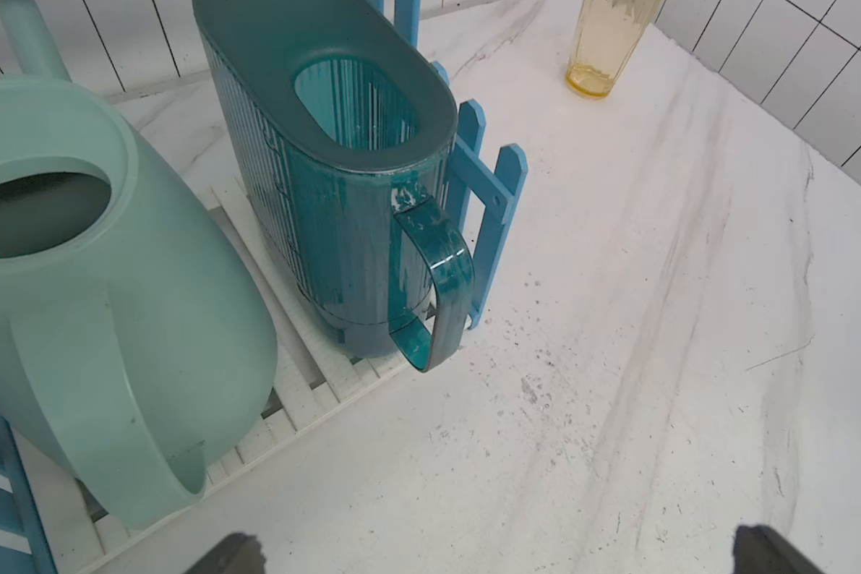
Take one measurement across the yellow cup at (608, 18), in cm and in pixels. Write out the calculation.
Physical span ≈ 6.7 cm
Edges: (581, 11), (644, 29)
Span in the image = √((644 − 581)² + (29 − 11)²) = 66 px
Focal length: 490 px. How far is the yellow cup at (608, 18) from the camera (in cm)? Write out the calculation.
Depth = focal length × physical span / span in the image = 490 × 6.7 / 66 = 49.7 cm
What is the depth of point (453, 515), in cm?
31.6
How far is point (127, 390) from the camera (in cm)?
17.1
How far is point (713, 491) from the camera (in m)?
0.360
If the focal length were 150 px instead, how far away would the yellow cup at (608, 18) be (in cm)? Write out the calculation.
Depth = focal length × physical span / span in the image = 150 × 6.7 / 66 = 15.2 cm
